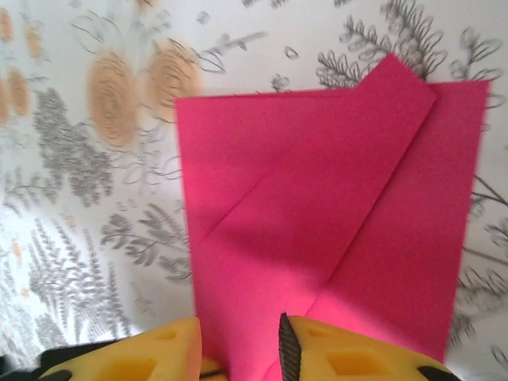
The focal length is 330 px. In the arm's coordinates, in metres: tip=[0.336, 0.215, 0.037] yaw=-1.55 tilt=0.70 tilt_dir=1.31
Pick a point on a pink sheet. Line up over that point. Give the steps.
Pink sheet: pixel (285, 175)
Spot straight below the gripper: (288, 294)
Offset right in the image ≈ -0.002 m
Offset up in the image ≈ 0.041 m
Image right, in the arm's axes = (cos(yaw), sin(yaw)) = (cos(-1.55), sin(-1.55)) = (0.021, -1.000)
Image up, in the arm's axes = (-sin(yaw), cos(yaw)) = (1.000, 0.021)
Move = offset right × image right + offset up × image up = -0.002 × (0.021, -1.000) + 0.041 × (1.000, 0.021) = (0.041, 0.003) m
New position = tip + move = (0.336, 0.215) + (0.041, 0.003) = (0.377, 0.218) m
Length of the move = √(0.041² + 0.003²) = 0.041 m
Lined up before moving (within 0.02 m)? 0.041 ≥ 0.02, so no
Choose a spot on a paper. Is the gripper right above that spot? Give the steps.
Paper: pixel (295, 193)
Spot straight below the gripper: (288, 294)
Offset right in the image ≈ 0.002 m
Offset up in the image ≈ 0.036 m
Image right, in the arm's axes = (cos(yaw), sin(yaw)) = (cos(-1.55), sin(-1.55)) = (0.021, -1.000)
Image up, in the arm's axes = (-sin(yaw), cos(yaw)) = (1.000, 0.021)
Move = offset right × image right + offset up × image up = 0.002 × (0.021, -1.000) + 0.036 × (1.000, 0.021) = (0.036, -0.001) m
New position = tip + move = (0.336, 0.215) + (0.036, -0.001) = (0.372, 0.214) m
Length of the move = √(0.036² + (-0.001)²) = 0.036 m
Lined up (within 0.02 m)? 0.036 ≥ 0.02, so no
